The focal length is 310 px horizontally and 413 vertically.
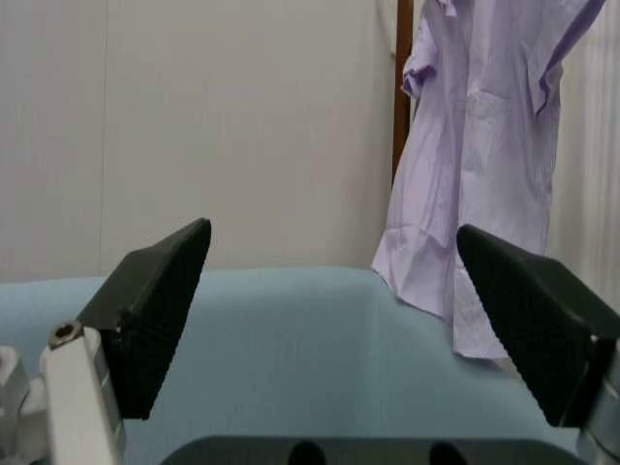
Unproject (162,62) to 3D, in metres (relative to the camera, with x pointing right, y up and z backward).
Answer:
(-0.266, 0.236, -0.569)

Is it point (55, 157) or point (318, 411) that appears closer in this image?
point (55, 157)

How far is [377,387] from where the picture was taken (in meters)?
0.753

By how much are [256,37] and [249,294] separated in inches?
16.88

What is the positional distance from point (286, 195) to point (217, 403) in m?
0.393

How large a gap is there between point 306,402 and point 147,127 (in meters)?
0.511

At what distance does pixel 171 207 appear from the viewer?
599 mm

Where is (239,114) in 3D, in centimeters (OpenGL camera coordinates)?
(-14.8, 19.6, -68.5)

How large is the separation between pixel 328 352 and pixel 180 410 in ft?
1.061

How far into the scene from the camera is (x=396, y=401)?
2.381ft

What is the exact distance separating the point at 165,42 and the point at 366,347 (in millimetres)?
659

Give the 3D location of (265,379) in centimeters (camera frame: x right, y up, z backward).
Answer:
(-8.0, -20.9, -60.4)

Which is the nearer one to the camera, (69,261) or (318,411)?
(69,261)

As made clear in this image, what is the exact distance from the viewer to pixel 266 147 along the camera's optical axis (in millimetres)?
737

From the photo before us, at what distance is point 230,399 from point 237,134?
0.405 m

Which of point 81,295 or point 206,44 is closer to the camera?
point 81,295

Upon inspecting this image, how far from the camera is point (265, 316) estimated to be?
0.610 m

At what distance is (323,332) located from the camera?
0.699 meters

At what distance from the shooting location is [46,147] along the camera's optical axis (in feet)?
1.528

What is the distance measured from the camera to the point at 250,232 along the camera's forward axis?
0.721 m

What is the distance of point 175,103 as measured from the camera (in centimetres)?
59.1
